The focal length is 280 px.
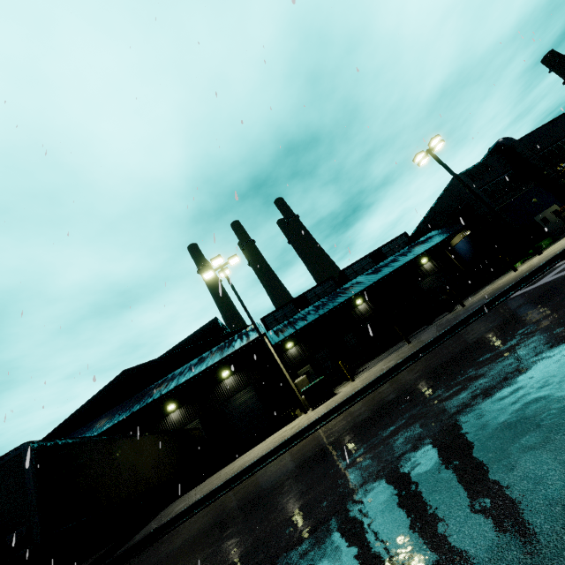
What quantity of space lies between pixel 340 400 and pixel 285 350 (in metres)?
19.8

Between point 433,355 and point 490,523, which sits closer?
point 490,523

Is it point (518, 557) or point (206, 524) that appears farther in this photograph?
point (206, 524)

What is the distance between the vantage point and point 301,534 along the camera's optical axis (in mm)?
3502

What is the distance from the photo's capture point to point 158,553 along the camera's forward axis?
7164 millimetres

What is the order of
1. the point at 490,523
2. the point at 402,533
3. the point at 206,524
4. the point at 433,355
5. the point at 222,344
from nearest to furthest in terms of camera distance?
1. the point at 490,523
2. the point at 402,533
3. the point at 206,524
4. the point at 433,355
5. the point at 222,344

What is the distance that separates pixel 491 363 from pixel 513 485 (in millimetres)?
3568

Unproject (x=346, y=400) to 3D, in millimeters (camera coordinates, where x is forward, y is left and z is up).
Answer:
(10320, -2338, -4306)

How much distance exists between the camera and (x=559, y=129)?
30.4 m

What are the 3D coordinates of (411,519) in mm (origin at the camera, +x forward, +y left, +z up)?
(2512, -1150, -2107)

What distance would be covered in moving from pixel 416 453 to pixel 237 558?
9.60ft

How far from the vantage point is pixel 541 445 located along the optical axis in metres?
2.38

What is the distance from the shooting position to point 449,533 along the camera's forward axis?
2107mm

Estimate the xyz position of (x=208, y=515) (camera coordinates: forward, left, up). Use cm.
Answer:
(778, 203, -641)

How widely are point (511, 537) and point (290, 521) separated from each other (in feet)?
10.6

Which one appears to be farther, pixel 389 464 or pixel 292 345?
pixel 292 345

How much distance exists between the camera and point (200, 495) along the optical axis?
1012cm

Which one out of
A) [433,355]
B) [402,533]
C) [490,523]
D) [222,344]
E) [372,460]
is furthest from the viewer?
[222,344]

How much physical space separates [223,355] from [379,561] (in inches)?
705

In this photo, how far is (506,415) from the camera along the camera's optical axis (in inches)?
124

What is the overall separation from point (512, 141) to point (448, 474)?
3743 centimetres

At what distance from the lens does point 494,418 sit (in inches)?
128

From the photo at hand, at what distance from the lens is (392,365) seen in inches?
446
